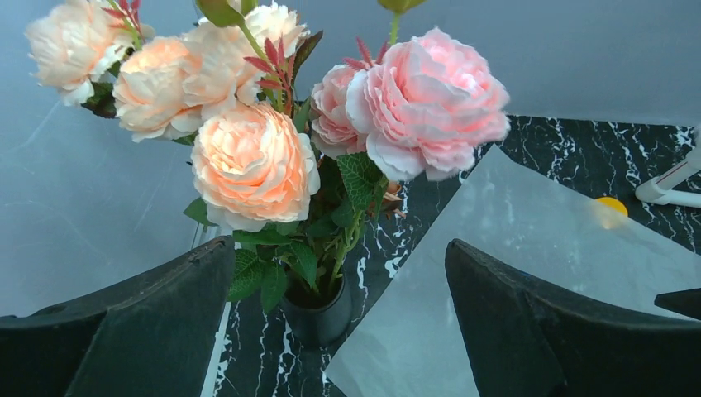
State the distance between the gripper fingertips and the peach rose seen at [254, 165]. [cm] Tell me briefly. roughly 5.9 cm
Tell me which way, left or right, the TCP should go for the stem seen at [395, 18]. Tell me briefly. Looks like right.
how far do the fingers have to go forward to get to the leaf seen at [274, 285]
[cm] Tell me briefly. 5.0 cm.
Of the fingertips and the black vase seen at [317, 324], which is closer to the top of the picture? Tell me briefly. The fingertips are nearer the top of the picture than the black vase seen at [317, 324].
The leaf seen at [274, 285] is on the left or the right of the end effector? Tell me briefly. I'd say left.
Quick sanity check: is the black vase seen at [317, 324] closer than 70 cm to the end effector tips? Yes
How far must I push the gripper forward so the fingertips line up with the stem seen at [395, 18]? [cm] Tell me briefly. 10.1 cm along the approach axis.
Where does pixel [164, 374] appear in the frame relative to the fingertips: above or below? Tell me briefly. Pixel [164, 374] appears below the fingertips in the frame.
